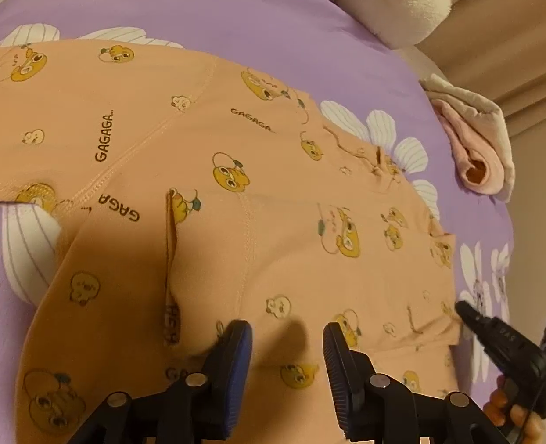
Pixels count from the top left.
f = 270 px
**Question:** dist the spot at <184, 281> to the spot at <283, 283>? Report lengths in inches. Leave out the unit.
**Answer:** 2.1

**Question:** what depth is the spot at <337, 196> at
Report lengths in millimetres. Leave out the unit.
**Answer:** 204

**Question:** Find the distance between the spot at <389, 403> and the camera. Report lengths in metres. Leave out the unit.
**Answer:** 0.058

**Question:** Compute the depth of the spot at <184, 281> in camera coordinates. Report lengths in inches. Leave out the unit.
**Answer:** 4.0

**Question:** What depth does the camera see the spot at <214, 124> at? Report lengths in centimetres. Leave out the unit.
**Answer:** 15.5

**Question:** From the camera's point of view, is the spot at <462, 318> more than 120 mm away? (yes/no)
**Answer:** Yes.

